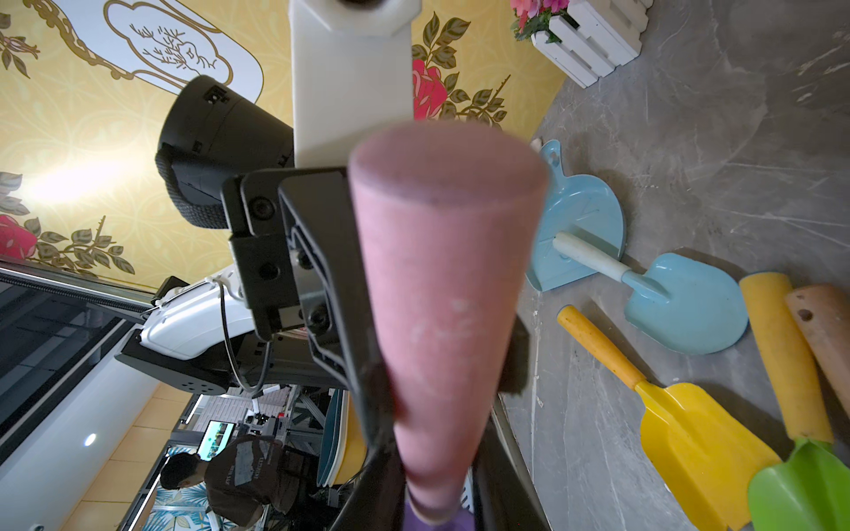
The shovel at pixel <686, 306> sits 28.0 cm from the gripper's fingertips.
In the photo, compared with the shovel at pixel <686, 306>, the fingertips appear lower.
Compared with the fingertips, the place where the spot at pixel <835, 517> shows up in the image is lower.
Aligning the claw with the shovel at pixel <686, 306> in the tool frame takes 22.1 cm right and 5.9 cm down.
